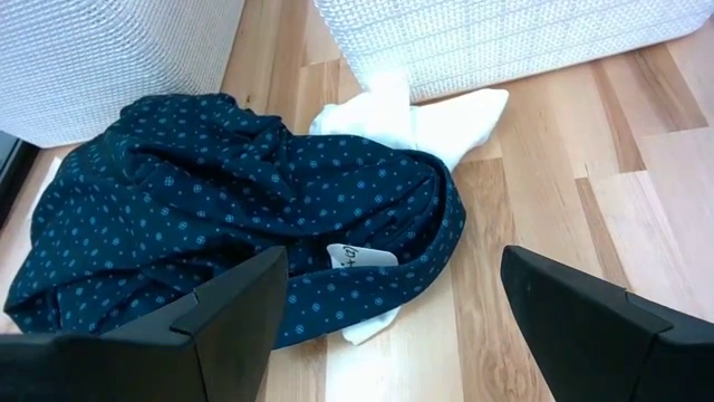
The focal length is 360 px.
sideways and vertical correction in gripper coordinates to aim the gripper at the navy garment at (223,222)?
8.9 centimetres left and 2.5 centimetres down
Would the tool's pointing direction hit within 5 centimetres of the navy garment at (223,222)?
nope
